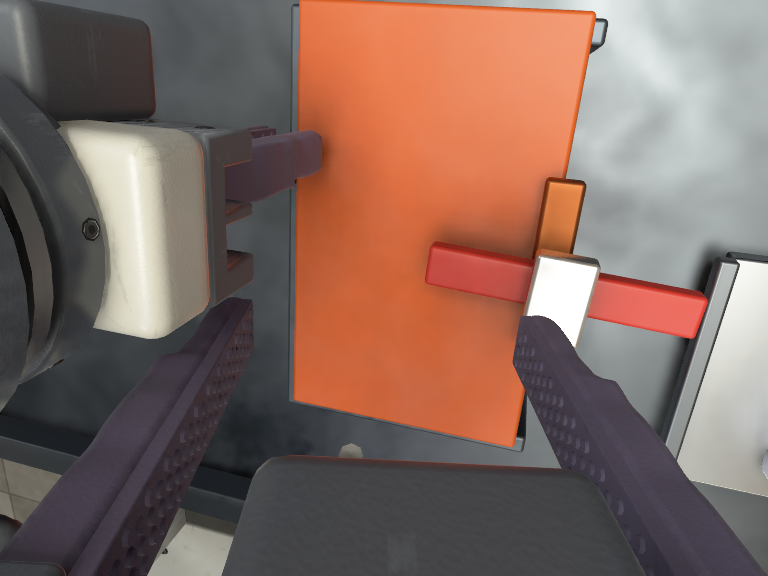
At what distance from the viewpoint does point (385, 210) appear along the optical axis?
24.8cm

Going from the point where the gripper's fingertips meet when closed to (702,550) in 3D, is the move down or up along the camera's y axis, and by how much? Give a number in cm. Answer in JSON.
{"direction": "down", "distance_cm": 2.6}

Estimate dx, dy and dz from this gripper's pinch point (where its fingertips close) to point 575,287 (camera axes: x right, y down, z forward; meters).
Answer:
(0.073, -0.014, 0.040)

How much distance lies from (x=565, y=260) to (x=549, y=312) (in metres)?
0.022

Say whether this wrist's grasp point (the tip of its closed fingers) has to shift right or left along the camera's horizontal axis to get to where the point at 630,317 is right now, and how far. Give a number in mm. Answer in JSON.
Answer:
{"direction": "right", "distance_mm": 98}

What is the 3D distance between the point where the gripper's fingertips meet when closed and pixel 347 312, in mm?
105

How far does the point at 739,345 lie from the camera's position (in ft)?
0.962

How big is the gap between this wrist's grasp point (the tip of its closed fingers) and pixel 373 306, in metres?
0.098

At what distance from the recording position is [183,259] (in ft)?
0.352

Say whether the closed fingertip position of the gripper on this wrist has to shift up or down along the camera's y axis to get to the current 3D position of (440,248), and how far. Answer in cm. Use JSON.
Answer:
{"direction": "up", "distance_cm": 3.0}

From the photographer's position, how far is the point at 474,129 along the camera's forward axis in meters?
0.227

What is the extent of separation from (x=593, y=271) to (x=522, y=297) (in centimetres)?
3.2

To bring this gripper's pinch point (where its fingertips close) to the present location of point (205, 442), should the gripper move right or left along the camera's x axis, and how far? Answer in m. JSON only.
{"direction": "left", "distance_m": 0.040}

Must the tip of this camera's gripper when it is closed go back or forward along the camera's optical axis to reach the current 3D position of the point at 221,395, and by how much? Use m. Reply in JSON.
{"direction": "back", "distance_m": 0.037}

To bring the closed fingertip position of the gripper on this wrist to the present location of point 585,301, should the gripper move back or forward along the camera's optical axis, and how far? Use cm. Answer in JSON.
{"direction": "forward", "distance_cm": 4.0}

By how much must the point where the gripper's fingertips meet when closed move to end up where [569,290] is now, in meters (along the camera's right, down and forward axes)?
(0.071, -0.013, 0.041)

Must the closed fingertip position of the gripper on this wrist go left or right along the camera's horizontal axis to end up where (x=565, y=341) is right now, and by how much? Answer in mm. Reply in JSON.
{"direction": "right", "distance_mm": 50}

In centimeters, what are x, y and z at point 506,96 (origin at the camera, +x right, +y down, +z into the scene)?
(5.0, -7.7, 21.9)

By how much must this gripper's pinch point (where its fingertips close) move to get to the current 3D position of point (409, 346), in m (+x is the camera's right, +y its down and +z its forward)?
(0.012, 0.015, 0.100)

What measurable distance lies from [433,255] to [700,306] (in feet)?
0.345
